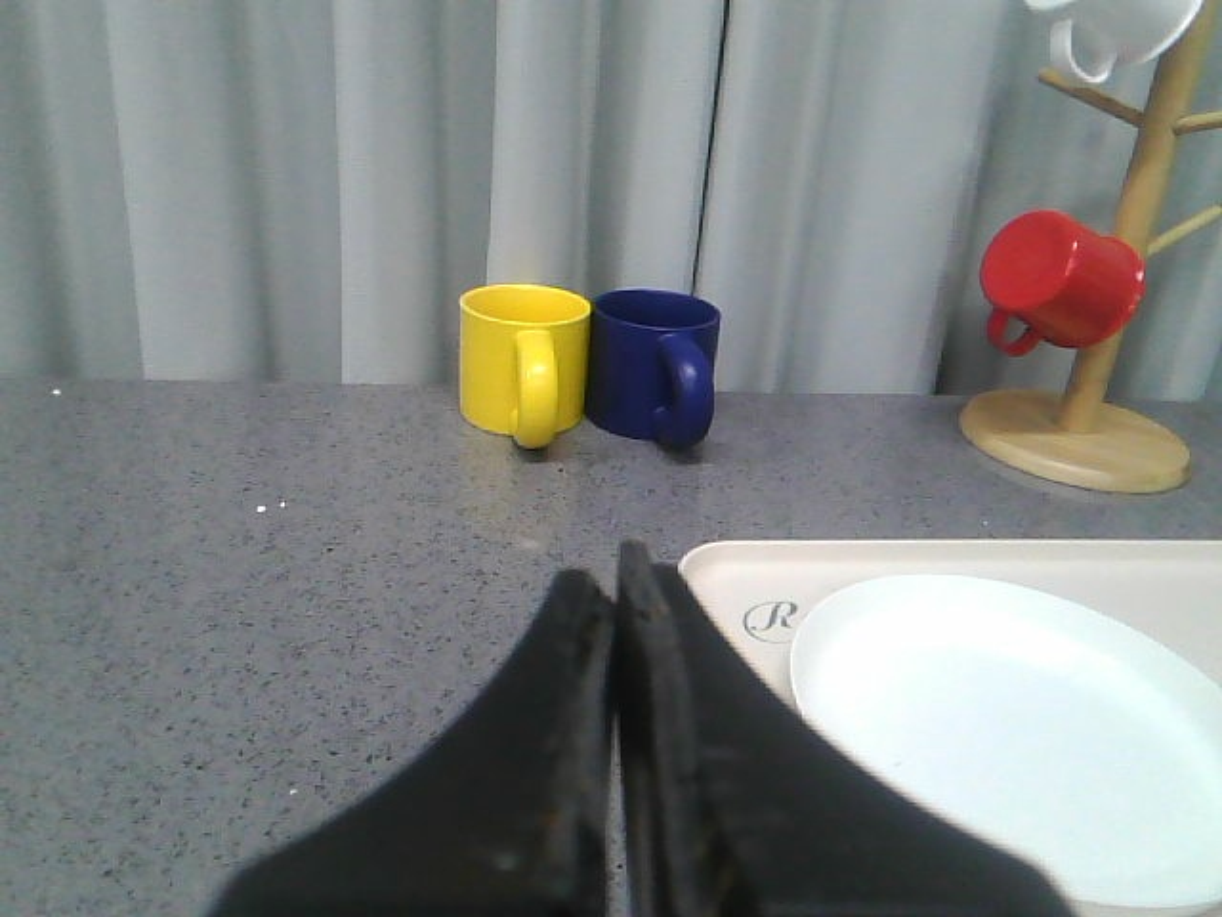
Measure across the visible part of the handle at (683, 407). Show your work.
Real size ≈ 7.1 cm
Opposite edges: (680, 448), (689, 338)
Size in pixels = √((689 - 680)² + (448 - 338)²) = 110 px
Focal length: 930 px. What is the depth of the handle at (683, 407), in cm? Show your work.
Distance = focal length · real size / size in pixels = 930 · 7.1 / 110 = 60.0 cm
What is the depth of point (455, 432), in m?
0.624
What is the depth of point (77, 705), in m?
0.373
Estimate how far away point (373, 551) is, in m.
0.485
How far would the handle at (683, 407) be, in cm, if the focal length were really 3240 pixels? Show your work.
Distance = focal length · real size / size in pixels = 3240 · 7.1 / 110 = 209.1 cm
